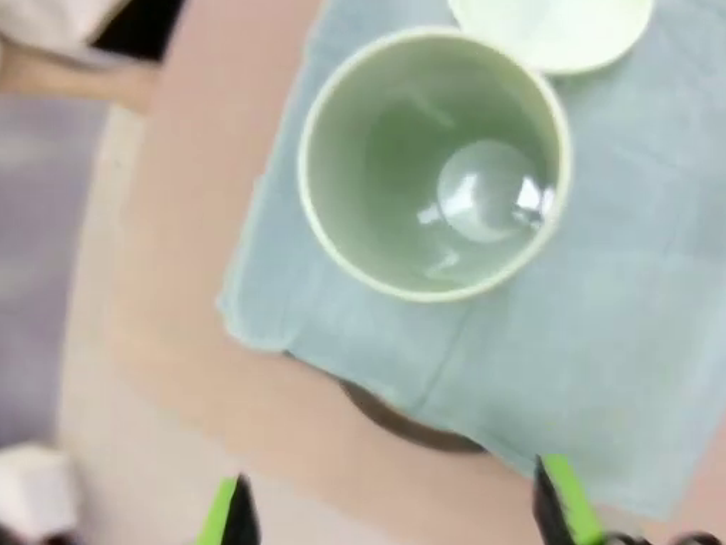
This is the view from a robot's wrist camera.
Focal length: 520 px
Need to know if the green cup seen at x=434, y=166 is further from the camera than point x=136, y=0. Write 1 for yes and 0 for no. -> 0
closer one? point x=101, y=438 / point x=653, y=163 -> point x=653, y=163
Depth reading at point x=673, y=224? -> 26.9 cm
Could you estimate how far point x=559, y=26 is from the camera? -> 26.5 cm
